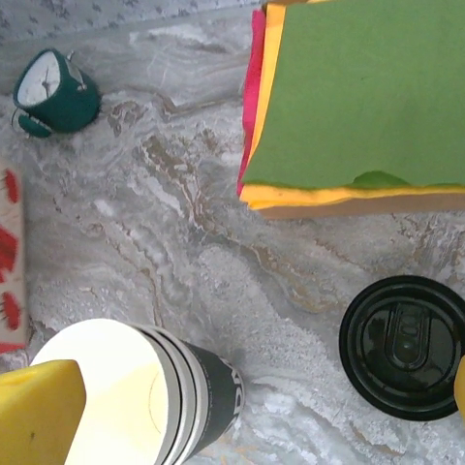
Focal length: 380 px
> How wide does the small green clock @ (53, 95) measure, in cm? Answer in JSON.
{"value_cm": 9.5}
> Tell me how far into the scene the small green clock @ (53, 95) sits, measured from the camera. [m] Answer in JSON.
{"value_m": 0.417}
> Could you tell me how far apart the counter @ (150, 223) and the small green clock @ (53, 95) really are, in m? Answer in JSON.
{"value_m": 0.188}
